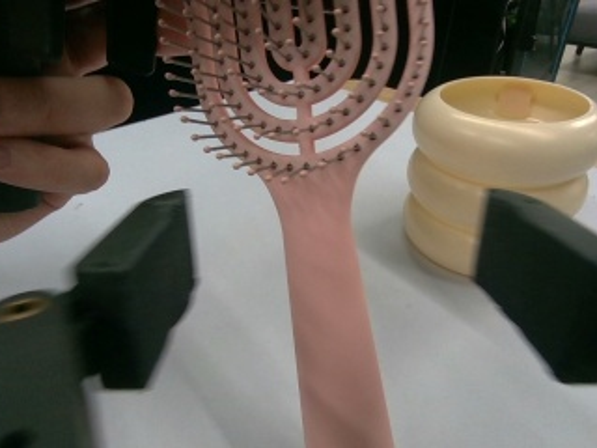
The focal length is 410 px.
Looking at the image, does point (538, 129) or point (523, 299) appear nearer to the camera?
point (523, 299)

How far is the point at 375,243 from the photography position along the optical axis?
0.926ft

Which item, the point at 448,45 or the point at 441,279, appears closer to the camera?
the point at 441,279

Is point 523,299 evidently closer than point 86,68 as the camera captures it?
Yes

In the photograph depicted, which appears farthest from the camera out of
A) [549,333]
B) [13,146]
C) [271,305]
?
[271,305]

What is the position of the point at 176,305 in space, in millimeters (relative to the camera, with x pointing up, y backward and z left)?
(-17, -87, 26)

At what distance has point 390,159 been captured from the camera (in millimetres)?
384

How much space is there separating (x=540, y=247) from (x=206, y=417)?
162 millimetres

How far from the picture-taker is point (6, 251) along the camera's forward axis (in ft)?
0.97

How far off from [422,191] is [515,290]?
0.15m

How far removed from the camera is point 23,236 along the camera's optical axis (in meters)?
0.31

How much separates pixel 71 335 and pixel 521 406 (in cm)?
19.2

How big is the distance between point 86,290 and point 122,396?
155 millimetres

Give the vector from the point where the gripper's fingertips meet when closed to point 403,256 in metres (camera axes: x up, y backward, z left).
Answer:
(-0.015, -0.156, -0.059)

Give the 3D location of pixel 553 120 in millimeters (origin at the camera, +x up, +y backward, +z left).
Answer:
(63, -241, -154)

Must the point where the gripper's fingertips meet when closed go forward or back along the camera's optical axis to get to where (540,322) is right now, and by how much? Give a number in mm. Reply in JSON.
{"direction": "back", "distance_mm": 29}

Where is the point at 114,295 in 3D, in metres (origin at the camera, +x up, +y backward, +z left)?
(-0.012, -0.068, 0.031)

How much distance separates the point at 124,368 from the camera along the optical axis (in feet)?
0.23

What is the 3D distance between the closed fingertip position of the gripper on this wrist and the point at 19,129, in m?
0.11

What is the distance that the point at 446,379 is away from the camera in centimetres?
19.4

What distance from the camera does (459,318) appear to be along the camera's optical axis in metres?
0.22

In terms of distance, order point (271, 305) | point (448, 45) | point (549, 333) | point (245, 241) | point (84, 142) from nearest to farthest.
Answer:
point (549, 333)
point (84, 142)
point (271, 305)
point (245, 241)
point (448, 45)

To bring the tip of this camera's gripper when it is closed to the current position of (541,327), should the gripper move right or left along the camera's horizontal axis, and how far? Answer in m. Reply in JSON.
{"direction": "right", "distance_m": 0.039}

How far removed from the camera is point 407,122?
0.46m

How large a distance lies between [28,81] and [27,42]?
16 mm

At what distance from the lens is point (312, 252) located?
0.294 feet

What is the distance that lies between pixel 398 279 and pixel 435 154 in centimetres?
8.1
